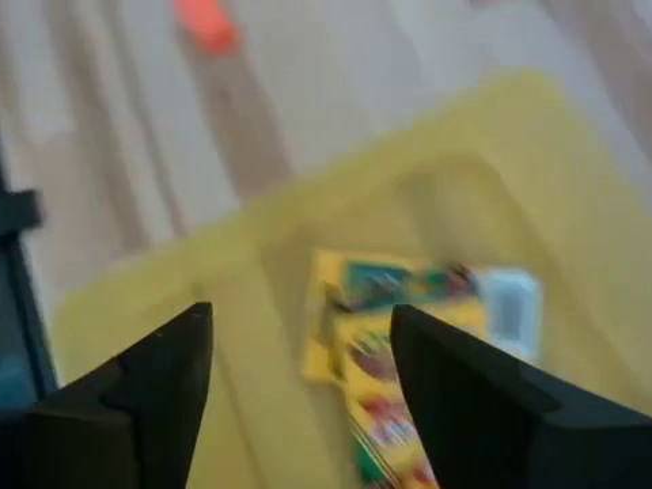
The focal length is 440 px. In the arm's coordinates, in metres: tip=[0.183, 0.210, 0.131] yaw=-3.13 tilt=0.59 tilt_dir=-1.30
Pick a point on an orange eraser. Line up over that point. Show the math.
Orange eraser: pixel (211, 22)
Spot straight below the gripper: (323, 331)
Gap right in the picture ≈ -0.066 m
Gap up in the picture ≈ 0.195 m
Picture right, in the arm's axes = (cos(yaw), sin(yaw)) = (cos(-3.13), sin(-3.13)) = (-1.000, -0.012)
Picture up, in the arm's axes = (-sin(yaw), cos(yaw)) = (0.012, -1.000)
Move = gap right × picture right + gap up × picture up = -0.066 × (-1.000, -0.012) + 0.195 × (0.012, -1.000) = (0.068, -0.194) m
New position = tip + move = (0.183, 0.210) + (0.068, -0.194) = (0.251, 0.016) m
Length of the move = √(0.068² + (-0.194)²) = 0.206 m
Lined up to begin with (within 0.02 m)? 0.206 ≥ 0.02, so no
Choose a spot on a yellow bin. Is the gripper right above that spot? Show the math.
Yellow bin: pixel (492, 188)
Spot straight below the gripper: (323, 331)
Gap right in the picture ≈ 0.097 m
Gap up in the picture ≈ 0.079 m
Picture right, in the arm's axes = (cos(yaw), sin(yaw)) = (cos(-3.13), sin(-3.13)) = (-1.000, -0.012)
Picture up, in the arm's axes = (-sin(yaw), cos(yaw)) = (0.012, -1.000)
Move = gap right × picture right + gap up × picture up = 0.097 × (-1.000, -0.012) + 0.079 × (0.012, -1.000) = (-0.096, -0.080) m
New position = tip + move = (0.183, 0.210) + (-0.096, -0.080) = (0.087, 0.130) m
Length of the move = √((-0.096)² + (-0.080)²) = 0.125 m
Lined up (within 0.02 m)? 0.125 ≥ 0.02, so no
